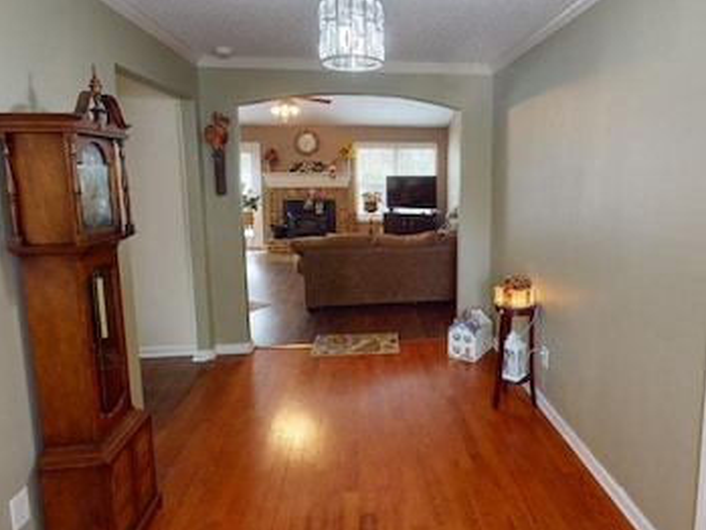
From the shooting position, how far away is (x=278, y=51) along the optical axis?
11.8 feet

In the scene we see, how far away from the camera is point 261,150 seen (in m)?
9.55

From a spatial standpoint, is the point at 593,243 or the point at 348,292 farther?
the point at 348,292

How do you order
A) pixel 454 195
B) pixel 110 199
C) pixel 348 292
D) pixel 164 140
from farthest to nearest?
1. pixel 454 195
2. pixel 348 292
3. pixel 164 140
4. pixel 110 199

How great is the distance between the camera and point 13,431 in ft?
6.28

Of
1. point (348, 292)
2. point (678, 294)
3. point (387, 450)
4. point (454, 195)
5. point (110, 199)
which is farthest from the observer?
point (454, 195)

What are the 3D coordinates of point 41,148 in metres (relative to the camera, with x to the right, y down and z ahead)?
(-1.01, -0.39, 1.73)

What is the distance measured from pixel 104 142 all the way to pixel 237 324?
2557mm

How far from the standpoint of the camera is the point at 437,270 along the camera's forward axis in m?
5.35

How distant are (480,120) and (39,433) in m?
3.59

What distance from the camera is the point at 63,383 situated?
6.38ft

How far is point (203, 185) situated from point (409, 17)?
2.17 meters

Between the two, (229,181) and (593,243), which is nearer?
(593,243)

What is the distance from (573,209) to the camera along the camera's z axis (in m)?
2.52

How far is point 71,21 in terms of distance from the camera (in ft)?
7.33

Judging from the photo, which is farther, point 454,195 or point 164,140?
point 454,195

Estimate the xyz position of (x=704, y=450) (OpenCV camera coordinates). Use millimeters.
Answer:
(1241, 648, 1576)

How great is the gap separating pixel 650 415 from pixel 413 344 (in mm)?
2530

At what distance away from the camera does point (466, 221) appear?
4.23m

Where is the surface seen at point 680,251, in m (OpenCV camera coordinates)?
(1.23, -0.05, 1.64)

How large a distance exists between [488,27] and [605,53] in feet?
3.12

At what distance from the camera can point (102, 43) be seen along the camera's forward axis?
251cm

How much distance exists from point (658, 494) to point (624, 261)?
962mm
